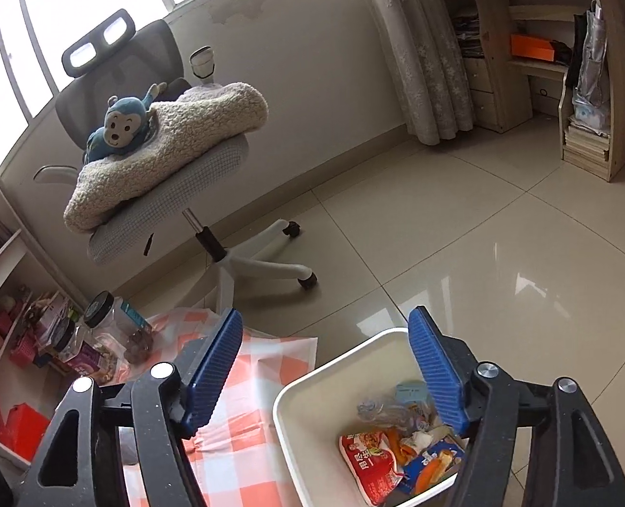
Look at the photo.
**Checking: how far is point (435, 91) from my camera right now?**
99.6 cm

**Report the depth value at point (207, 72).**
67.4 cm

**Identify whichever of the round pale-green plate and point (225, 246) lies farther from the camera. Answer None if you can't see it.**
None

**Where in the image do you see the bin, and how far from the camera (in centimetres)? Answer None if you can't see it.**
(294, 443), 32.8 cm

